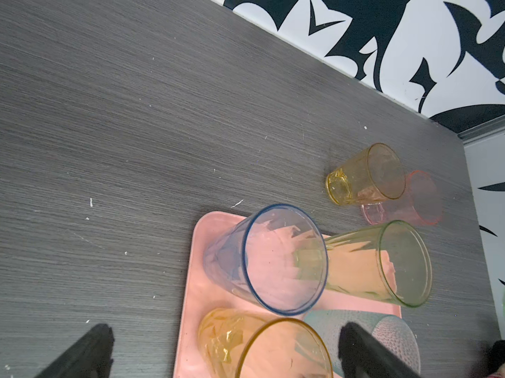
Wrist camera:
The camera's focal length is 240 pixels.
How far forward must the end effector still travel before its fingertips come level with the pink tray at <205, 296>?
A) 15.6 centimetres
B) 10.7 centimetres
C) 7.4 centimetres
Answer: A
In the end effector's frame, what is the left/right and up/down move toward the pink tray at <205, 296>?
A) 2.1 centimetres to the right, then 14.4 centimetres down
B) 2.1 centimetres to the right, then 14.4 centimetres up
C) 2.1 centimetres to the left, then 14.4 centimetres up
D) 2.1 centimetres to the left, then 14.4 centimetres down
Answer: D
